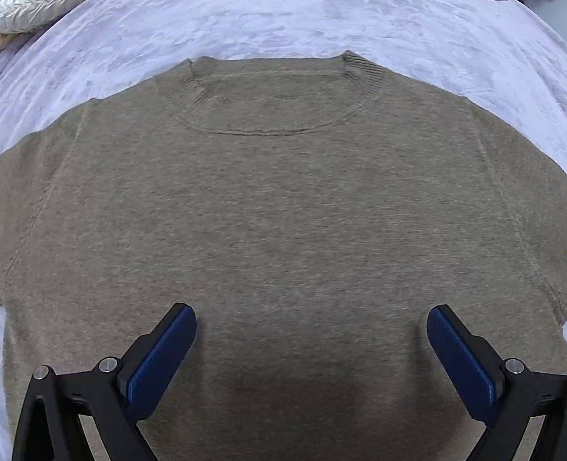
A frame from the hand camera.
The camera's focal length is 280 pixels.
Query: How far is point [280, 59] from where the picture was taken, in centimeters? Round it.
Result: ~20 cm
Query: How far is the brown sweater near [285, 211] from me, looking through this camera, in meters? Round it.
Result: ~0.15 m
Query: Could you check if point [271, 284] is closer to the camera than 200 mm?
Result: Yep
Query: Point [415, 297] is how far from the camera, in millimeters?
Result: ~127 mm
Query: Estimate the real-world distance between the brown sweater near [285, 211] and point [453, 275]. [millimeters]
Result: ~99 mm
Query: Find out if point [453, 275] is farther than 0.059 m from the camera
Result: Yep
